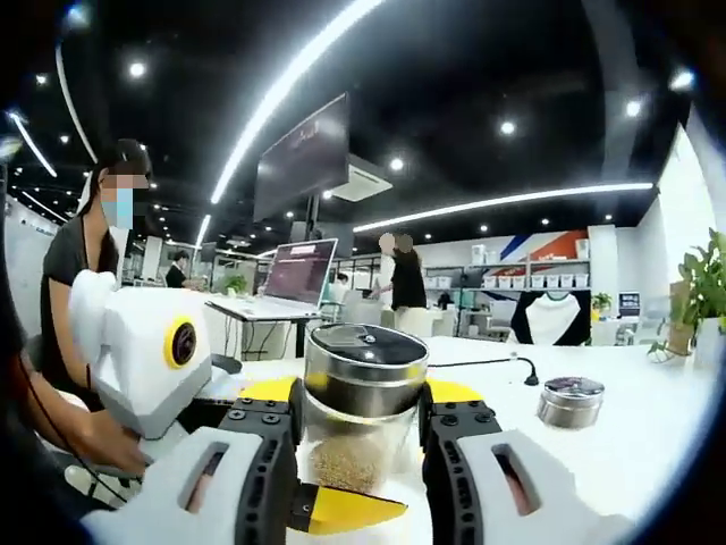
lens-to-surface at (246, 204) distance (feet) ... 15.5
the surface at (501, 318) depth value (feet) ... 12.4
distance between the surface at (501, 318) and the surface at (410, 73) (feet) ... 13.3
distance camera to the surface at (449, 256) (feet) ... 18.2
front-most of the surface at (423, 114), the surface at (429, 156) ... surface at (423, 114)
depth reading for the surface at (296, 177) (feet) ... 2.6
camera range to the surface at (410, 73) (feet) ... 5.5
